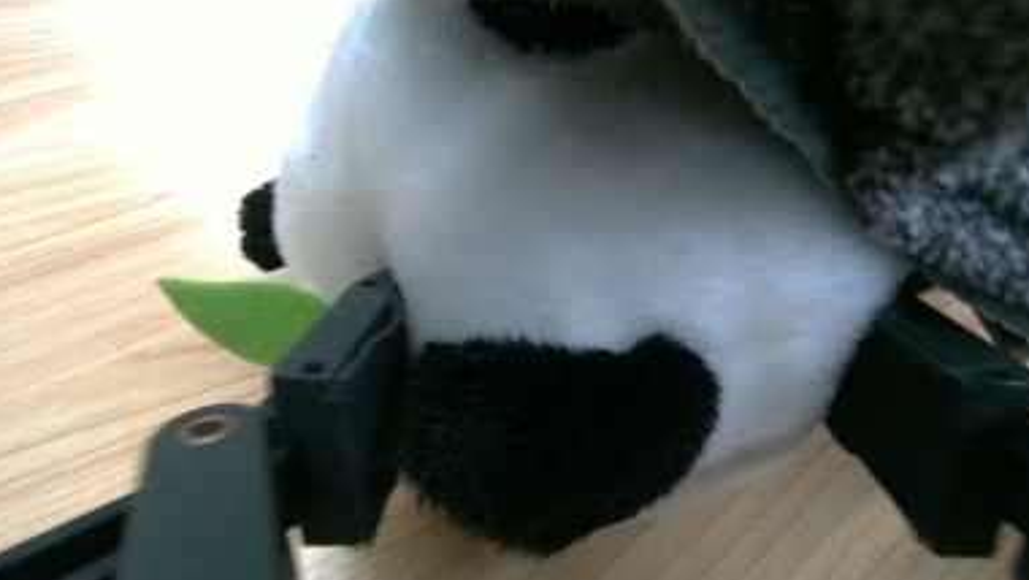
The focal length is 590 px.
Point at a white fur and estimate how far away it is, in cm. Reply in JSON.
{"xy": [578, 199], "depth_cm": 9.0}
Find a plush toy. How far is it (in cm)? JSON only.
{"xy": [586, 142], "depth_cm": 8.9}
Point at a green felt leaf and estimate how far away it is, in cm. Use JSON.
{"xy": [255, 318], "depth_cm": 11.9}
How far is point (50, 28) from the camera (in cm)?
22.6
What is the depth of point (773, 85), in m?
0.072
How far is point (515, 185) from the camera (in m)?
0.091
